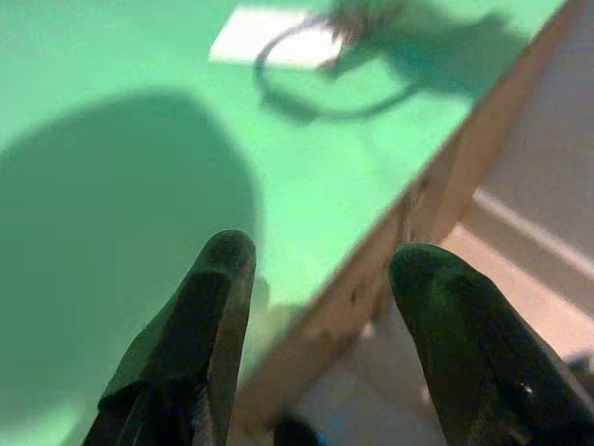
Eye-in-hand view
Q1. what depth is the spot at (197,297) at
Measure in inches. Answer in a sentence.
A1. The spot at (197,297) appears at a camera distance of 2.8 in.

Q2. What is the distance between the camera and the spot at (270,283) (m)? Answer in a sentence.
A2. The range from the camera to the spot at (270,283) is 0.158 m.

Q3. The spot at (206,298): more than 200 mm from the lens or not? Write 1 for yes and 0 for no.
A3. 0

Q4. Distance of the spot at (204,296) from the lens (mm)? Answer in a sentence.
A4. The spot at (204,296) has a depth from the camera of 70 mm.

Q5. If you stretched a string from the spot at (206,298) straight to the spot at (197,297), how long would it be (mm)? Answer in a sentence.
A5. The segment joining the spot at (206,298) and the spot at (197,297) has a length of 2 mm.

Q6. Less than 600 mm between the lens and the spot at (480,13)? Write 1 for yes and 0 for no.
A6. 1

